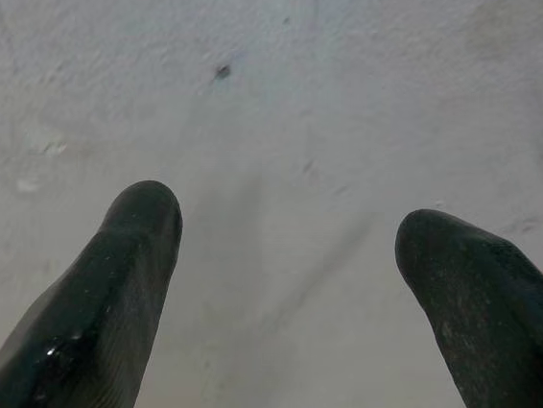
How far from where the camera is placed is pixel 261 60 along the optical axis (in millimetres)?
208

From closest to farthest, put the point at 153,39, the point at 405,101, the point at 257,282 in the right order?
the point at 153,39
the point at 405,101
the point at 257,282

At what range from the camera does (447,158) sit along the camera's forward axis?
0.257m

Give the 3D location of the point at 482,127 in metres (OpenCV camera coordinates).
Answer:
(0.134, -0.049, 0.247)

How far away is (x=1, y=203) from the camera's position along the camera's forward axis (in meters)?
0.238

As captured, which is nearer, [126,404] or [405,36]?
[126,404]

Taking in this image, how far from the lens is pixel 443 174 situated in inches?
10.37

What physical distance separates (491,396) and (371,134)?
0.189 m

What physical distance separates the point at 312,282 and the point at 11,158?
22.1 cm

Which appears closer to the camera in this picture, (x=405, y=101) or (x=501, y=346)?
(x=501, y=346)

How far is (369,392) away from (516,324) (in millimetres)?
389

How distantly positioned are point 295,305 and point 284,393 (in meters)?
0.127

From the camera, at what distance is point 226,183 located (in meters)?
0.248

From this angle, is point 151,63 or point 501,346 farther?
point 151,63

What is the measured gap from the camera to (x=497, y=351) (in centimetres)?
6.7

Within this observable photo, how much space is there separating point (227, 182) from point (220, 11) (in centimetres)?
10.0

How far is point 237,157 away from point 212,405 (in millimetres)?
276

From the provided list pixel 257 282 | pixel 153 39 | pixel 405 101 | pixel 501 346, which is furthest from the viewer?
pixel 257 282

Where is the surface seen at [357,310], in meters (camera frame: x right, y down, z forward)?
(0.073, 0.090, 0.332)

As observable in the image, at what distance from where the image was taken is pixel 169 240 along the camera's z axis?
91mm

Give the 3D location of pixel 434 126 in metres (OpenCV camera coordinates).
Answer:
(0.101, -0.048, 0.242)

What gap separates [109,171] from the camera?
23.3 centimetres

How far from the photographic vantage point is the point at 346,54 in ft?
0.694
